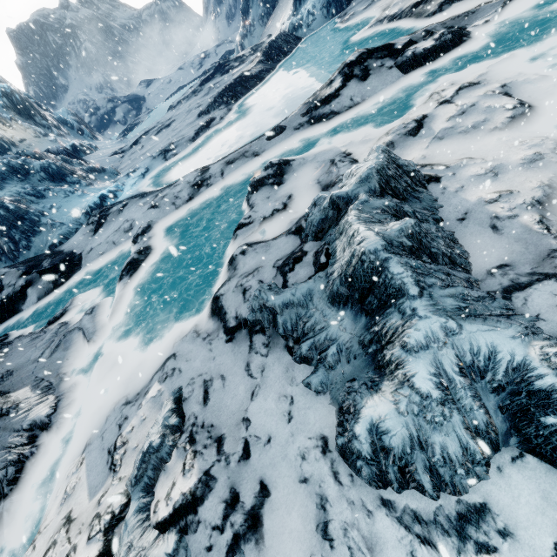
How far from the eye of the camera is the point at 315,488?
2.85m

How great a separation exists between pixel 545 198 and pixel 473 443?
348 centimetres

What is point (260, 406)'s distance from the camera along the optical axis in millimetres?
3654

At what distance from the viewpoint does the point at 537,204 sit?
12.3 ft

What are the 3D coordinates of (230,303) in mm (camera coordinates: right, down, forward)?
(-869, 446, 5012)

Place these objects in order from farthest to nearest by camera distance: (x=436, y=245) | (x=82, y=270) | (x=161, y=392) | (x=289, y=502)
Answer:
(x=82, y=270) → (x=161, y=392) → (x=436, y=245) → (x=289, y=502)

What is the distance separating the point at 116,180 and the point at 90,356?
15489 mm

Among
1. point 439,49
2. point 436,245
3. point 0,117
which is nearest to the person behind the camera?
point 436,245

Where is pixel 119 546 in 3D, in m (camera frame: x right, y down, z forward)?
(-1.80, 3.04, 3.16)

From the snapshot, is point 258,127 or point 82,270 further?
point 258,127

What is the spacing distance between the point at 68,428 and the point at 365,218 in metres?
6.80

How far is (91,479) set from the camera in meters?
4.14

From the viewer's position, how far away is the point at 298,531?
2.75 meters

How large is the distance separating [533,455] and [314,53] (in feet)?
75.7

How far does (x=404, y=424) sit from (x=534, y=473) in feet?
3.07

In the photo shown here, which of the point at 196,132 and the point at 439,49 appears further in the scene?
the point at 196,132

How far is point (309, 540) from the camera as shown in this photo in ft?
8.69

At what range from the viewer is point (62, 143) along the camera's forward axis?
28.5m

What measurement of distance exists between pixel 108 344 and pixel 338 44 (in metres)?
19.9

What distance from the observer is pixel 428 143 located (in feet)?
18.9

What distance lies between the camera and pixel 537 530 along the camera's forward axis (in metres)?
1.97

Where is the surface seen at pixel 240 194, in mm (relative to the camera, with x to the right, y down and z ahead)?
(-1250, -2773, 9195)

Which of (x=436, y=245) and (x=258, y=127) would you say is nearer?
(x=436, y=245)
